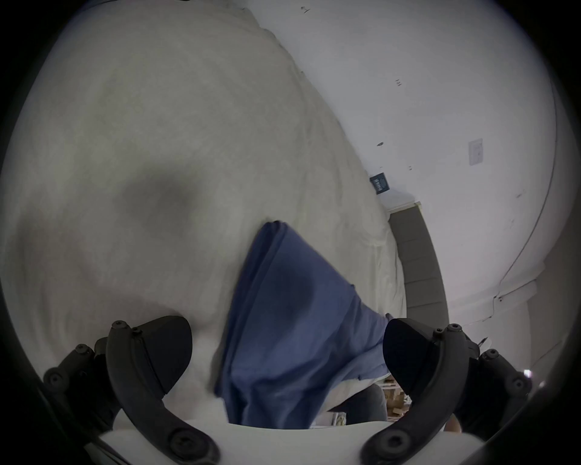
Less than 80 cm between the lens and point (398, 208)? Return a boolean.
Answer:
False
